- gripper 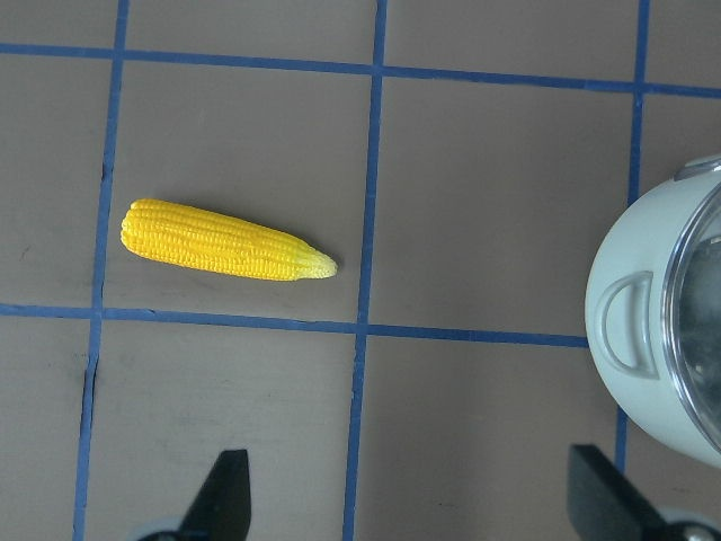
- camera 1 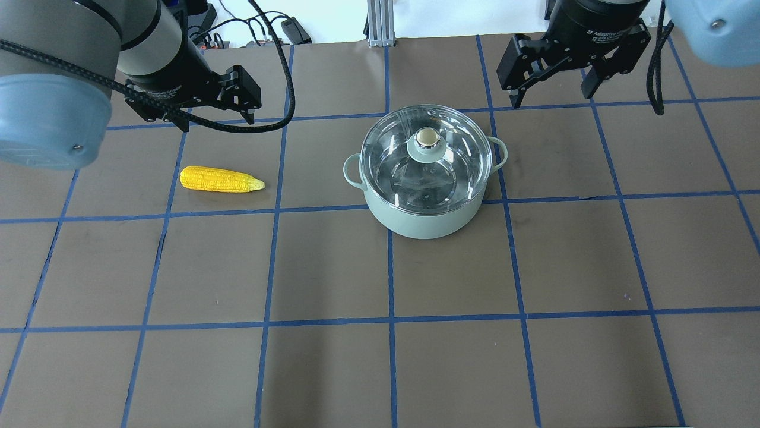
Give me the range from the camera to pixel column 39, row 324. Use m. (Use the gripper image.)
0.473 m, roughly.
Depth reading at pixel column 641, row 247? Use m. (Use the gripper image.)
About 0.375 m.
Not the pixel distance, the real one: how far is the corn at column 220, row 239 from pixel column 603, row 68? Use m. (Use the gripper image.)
About 0.383 m.
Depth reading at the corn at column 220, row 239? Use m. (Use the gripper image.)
Somewhere near 0.433 m.
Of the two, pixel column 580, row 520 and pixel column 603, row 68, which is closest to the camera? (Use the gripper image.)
Pixel column 580, row 520 is nearer the lens.
